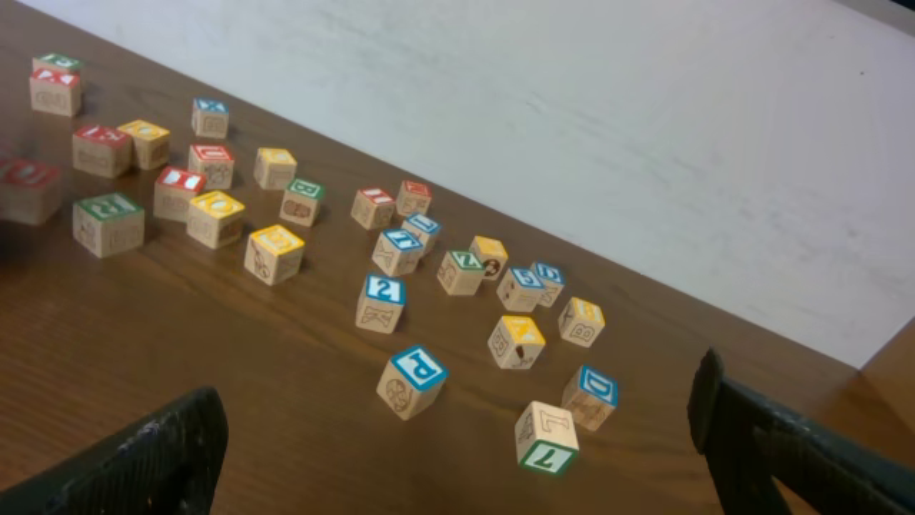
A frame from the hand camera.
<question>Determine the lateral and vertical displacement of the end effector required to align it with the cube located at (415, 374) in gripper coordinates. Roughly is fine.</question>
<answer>left by 2 centimeters, then down by 12 centimeters</answer>
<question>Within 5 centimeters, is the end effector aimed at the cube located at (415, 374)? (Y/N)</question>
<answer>N</answer>
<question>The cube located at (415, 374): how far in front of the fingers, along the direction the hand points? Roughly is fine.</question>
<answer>16 centimeters</answer>
